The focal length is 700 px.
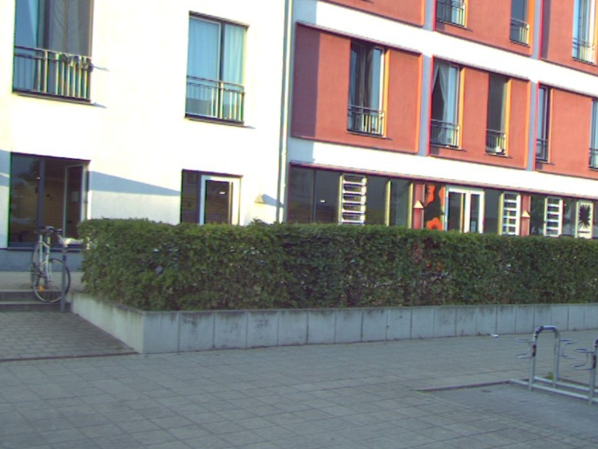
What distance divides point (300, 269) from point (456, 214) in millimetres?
16739

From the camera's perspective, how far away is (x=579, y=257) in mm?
13851

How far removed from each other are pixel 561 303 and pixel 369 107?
8.53 meters

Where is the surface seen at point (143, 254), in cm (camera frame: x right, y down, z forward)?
(-200, 38, 894)

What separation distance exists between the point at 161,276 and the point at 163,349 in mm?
886

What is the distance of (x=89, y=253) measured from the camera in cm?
1033

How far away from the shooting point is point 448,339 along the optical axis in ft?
35.4

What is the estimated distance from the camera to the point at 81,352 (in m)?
8.16

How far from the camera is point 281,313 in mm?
9657

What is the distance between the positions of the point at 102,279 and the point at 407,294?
4.79 m

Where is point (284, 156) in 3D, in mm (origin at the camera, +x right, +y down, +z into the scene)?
(-398, -1664, 18070)

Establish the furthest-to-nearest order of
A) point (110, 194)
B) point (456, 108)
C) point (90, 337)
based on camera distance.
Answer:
point (456, 108) > point (110, 194) > point (90, 337)

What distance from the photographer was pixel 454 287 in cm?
1195

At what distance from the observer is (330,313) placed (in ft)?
33.3

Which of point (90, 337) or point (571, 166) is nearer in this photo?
point (90, 337)

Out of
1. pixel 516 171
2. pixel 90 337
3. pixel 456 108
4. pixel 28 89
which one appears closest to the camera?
pixel 90 337

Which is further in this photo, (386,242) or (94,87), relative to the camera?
(94,87)

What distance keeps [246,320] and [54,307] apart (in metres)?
3.27

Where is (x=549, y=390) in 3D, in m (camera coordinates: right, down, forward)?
(2.64, 1.70, 7.60)

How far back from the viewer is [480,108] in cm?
2238

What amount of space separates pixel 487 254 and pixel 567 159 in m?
14.3

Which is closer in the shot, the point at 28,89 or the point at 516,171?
the point at 28,89

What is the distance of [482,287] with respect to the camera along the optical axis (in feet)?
40.6
